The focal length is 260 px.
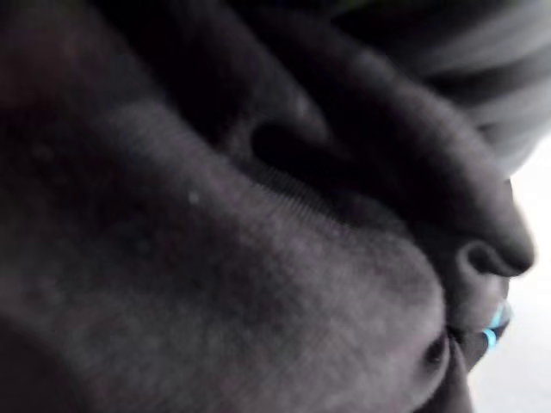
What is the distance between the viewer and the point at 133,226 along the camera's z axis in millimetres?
46

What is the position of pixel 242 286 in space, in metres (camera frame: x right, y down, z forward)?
(-0.007, 0.013, 0.047)

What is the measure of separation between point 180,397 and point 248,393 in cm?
1.0

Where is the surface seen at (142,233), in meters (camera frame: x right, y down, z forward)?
(-0.025, 0.003, 0.046)

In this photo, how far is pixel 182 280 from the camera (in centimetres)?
4.6

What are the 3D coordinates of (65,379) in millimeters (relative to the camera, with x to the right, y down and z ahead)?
(-31, 24, 37)

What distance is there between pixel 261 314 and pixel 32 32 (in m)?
0.060

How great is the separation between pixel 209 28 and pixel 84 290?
0.179 feet

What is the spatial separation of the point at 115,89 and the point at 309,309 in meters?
0.053

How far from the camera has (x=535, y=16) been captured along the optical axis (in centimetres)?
4.8

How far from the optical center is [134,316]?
0.141 feet

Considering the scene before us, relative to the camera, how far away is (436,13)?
0.136ft

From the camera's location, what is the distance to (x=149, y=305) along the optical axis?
0.145 feet

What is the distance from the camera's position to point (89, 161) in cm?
4.5

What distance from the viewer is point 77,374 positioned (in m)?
0.038

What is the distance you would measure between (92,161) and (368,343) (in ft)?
0.195

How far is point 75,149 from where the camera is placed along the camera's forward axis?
0.144ft
